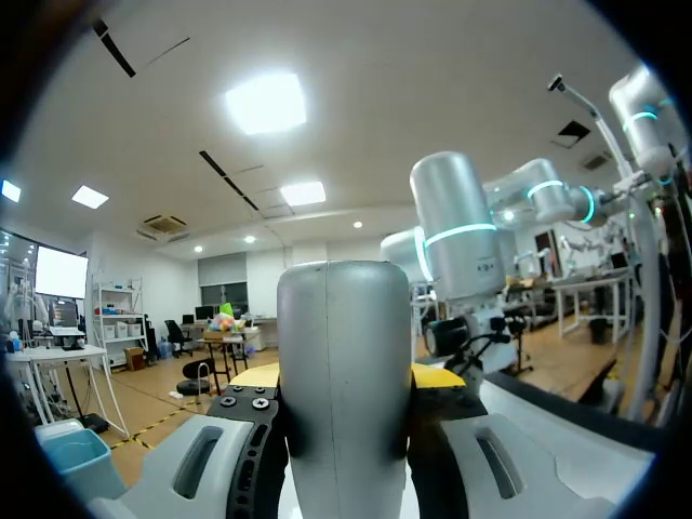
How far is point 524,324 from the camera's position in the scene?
184.6 cm

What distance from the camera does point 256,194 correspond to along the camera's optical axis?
297.8cm

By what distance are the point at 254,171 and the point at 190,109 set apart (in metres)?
1.248

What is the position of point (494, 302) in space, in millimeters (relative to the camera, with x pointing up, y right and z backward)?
(-42, 172, -234)

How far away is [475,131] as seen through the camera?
6.570 feet

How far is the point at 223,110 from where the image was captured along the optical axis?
1.385 meters

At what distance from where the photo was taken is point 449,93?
149.6 cm

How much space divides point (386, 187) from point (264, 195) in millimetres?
1850

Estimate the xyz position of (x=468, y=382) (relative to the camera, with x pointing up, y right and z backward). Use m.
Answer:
(-0.129, 0.131, -0.209)

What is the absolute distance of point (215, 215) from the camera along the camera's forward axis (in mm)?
3331

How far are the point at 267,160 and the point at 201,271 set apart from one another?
4.134 meters

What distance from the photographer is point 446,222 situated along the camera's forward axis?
245 millimetres

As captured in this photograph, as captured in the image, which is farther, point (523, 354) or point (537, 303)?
point (537, 303)

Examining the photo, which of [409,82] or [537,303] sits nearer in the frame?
[409,82]

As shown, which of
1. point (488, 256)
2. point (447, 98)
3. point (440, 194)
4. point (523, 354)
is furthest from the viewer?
point (523, 354)

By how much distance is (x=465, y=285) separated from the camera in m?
0.229

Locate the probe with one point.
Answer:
(344, 389)

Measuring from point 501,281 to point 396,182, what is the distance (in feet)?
10.814
